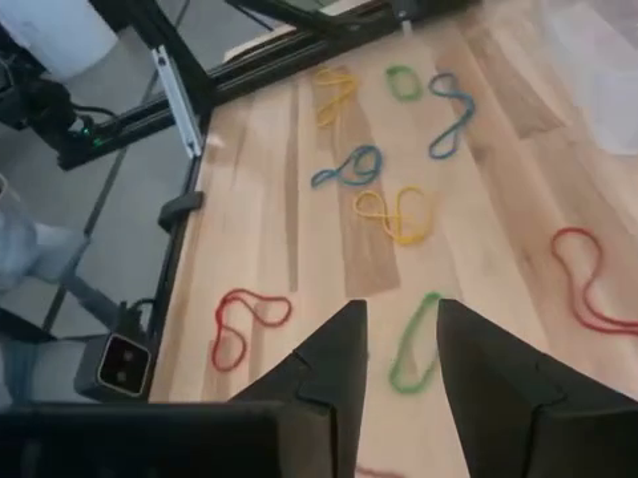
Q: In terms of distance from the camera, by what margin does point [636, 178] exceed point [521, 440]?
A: 24.0 centimeters.
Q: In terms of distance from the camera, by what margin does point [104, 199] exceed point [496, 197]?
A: 192.4 centimeters.
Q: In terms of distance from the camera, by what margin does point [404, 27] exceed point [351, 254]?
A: 18.1 centimeters.
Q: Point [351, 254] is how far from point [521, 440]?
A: 31.9 centimeters.
